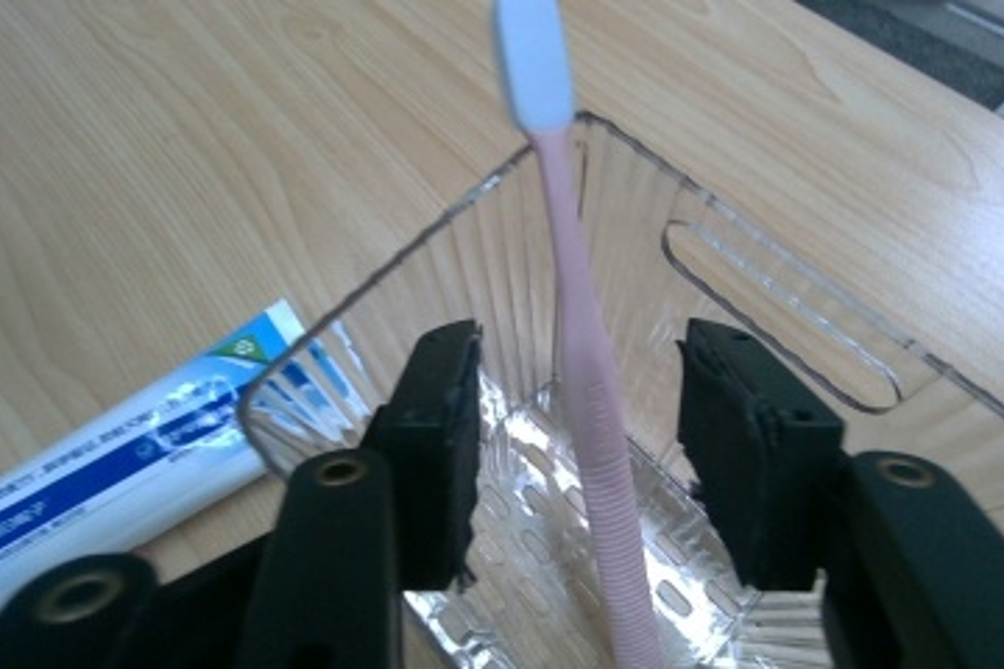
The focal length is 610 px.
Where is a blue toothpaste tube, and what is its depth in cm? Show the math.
Pixel: (157, 458)
Endpoints: (81, 429), (149, 538)
Span in pixels = sqrt((149 - 81)^2 + (538 - 429)^2) = 128 px
Physical span ≈ 4.1 cm
Distance from the camera = focal length * physical span / span in pixels = 610 * 4.1 / 128 = 19.5 cm
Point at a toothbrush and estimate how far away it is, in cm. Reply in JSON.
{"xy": [539, 104], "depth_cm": 11.5}
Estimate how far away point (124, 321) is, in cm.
23.7
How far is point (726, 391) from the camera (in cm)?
8.4
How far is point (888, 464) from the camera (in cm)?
6.9
